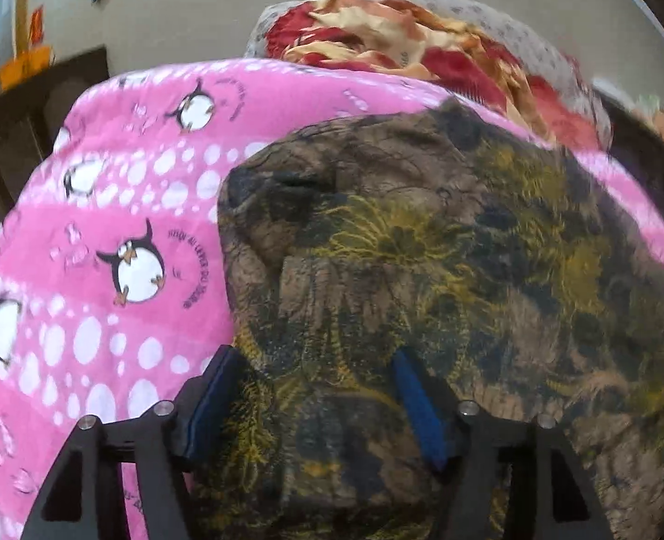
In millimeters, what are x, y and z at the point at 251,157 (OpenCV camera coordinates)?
(-48, -69, 158)

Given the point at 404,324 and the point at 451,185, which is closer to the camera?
the point at 404,324

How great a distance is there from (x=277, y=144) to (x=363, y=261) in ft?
0.30

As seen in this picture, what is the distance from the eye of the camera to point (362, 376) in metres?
0.10

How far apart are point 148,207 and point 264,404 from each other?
0.477 ft

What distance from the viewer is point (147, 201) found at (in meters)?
0.16

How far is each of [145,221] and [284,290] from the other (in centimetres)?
10.7

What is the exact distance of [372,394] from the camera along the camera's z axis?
9.7 centimetres

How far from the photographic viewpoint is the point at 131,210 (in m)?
0.15

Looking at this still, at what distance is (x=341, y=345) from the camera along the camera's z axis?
0.11m

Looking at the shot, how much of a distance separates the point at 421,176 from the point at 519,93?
2.410 ft

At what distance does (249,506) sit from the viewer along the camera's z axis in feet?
0.22

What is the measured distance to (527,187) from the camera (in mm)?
165

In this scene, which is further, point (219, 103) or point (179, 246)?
point (219, 103)

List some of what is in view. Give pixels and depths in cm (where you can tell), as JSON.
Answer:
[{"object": "dark wooden cabinet", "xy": [5, 151]}, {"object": "pink penguin blanket", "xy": [103, 225], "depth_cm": 14.0}]

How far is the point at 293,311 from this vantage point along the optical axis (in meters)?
0.12

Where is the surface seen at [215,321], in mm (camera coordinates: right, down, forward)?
(-53, 23, 121)

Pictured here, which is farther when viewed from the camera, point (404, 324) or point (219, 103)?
point (219, 103)
